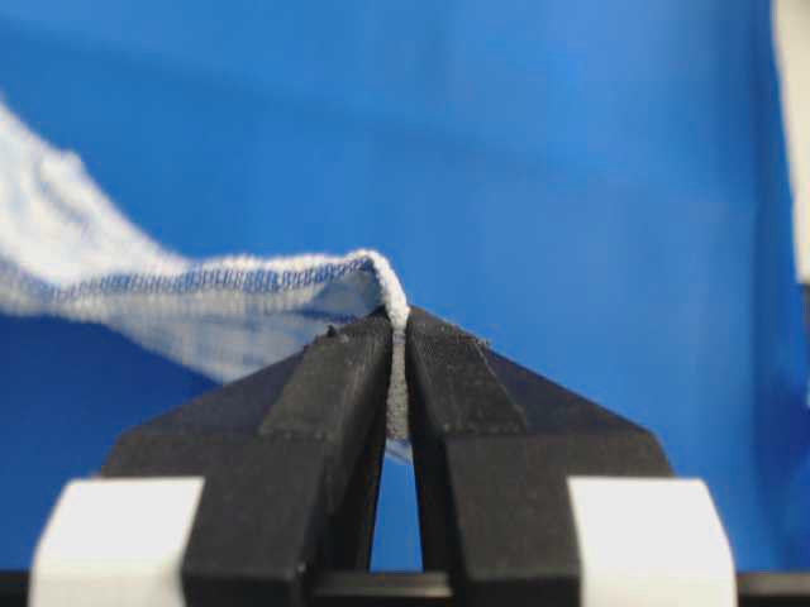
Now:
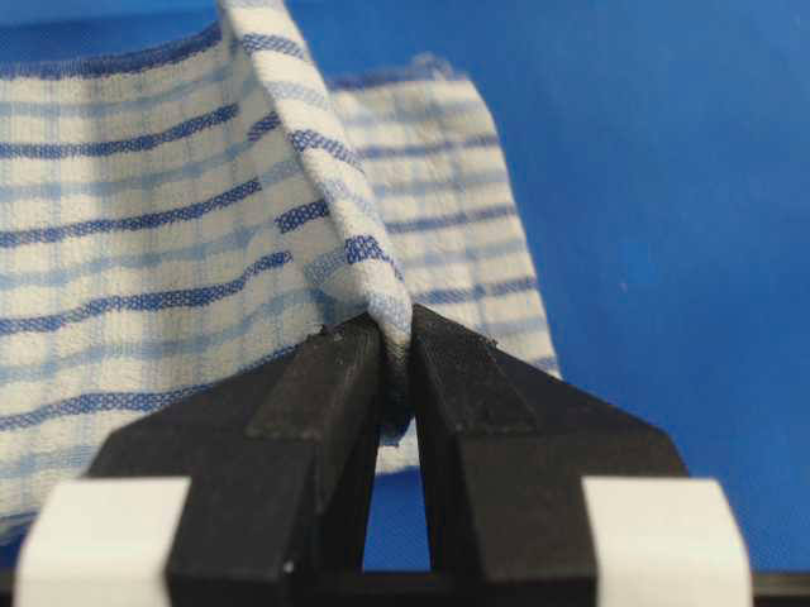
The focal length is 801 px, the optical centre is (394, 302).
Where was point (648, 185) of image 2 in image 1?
hidden
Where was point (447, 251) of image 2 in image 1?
hidden
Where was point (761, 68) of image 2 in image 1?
[653, 305]
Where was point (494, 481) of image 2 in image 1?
on the gripper
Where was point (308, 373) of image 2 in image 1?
on the gripper
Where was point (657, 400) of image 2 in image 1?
hidden
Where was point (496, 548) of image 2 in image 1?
on the gripper
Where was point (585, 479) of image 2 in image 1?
on the gripper
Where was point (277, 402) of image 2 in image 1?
on the gripper
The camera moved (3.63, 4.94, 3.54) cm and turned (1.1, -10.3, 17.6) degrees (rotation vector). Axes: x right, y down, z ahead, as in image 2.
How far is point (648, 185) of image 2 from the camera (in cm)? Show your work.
Match in image 1: hidden, so can't triangulate
Depth ≈ 27.3 cm
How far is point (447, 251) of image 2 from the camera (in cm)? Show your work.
Match in image 1: hidden, so can't triangulate
Depth ≈ 24.7 cm
